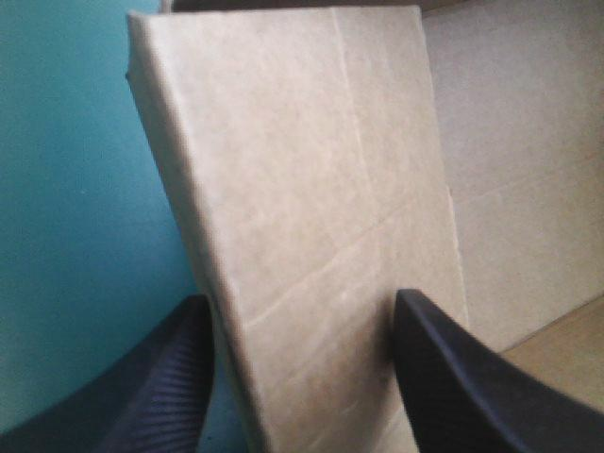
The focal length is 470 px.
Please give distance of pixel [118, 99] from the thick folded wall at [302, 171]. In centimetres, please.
24.9 centimetres
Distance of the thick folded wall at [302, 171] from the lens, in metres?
0.102 metres
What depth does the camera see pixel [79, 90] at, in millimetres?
308 millimetres
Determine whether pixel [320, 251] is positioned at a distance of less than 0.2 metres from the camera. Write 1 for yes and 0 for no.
1
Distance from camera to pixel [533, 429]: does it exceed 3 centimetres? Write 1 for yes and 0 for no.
1
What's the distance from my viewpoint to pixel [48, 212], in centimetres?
29.0 centimetres
